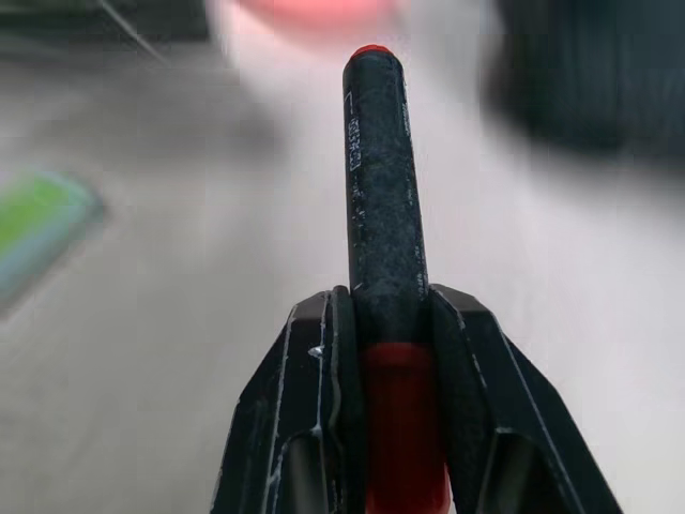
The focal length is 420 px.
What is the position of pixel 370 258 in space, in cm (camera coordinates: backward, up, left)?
(-9.2, 0.0, -0.7)

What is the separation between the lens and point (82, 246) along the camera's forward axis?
0.524 feet

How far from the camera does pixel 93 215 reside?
0.169 metres

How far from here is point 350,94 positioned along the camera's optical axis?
0.376 ft

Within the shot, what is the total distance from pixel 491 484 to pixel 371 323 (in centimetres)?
3.5

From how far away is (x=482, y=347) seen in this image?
2.58 inches

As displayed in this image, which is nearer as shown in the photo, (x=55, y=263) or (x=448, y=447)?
(x=448, y=447)

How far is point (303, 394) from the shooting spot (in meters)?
0.060

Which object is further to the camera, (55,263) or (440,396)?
(55,263)

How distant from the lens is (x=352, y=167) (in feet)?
0.343

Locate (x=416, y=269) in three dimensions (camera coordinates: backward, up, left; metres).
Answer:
(-0.091, -0.003, -0.017)

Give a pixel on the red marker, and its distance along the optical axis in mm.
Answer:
(379, 193), 98 mm

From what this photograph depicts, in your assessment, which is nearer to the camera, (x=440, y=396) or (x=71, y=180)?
(x=440, y=396)

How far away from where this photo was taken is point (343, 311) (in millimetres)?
81

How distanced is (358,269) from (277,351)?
1.27 inches

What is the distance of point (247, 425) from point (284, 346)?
1.3 centimetres

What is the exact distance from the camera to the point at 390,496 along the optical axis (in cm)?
7.2
